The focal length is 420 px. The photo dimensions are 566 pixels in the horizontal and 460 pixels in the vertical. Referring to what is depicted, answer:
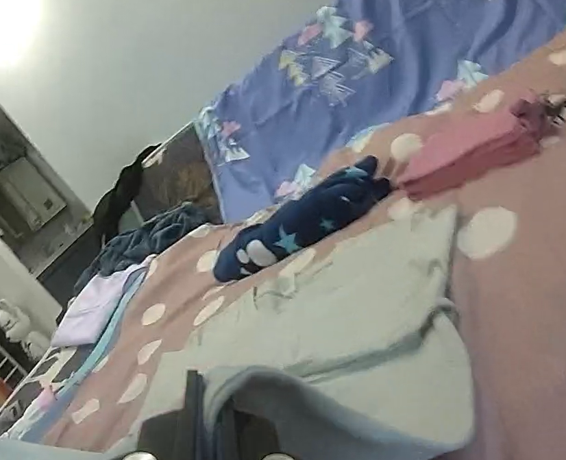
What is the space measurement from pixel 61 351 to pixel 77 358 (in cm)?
13.3

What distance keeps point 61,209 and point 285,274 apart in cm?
413.7

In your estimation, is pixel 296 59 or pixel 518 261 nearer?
pixel 518 261

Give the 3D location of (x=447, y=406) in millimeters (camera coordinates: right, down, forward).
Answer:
(114, 112, 247)

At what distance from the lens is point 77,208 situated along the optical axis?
4027 millimetres

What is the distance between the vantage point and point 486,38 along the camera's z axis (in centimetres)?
96.4

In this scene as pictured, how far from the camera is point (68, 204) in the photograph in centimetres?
406.7

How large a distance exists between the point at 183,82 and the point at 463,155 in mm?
1388

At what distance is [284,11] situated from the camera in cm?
134.9

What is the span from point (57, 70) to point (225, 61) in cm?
92.4

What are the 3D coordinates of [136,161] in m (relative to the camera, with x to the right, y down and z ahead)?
(-0.619, -0.305, 1.716)

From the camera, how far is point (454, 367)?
0.899 feet

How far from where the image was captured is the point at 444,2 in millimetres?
1014

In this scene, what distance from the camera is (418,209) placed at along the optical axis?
520 millimetres

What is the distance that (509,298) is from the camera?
297 millimetres

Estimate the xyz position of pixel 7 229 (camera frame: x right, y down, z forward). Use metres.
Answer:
(-2.744, -0.064, 3.579)

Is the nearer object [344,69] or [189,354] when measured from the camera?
[189,354]

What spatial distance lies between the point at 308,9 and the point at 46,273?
9.682 ft

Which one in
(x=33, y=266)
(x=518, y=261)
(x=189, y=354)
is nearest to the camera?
(x=518, y=261)

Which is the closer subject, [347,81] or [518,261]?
[518,261]

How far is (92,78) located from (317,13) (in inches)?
44.07

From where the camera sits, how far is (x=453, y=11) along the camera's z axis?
100.7 centimetres

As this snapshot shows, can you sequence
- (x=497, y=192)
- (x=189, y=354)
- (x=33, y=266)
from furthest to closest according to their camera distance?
1. (x=33, y=266)
2. (x=189, y=354)
3. (x=497, y=192)
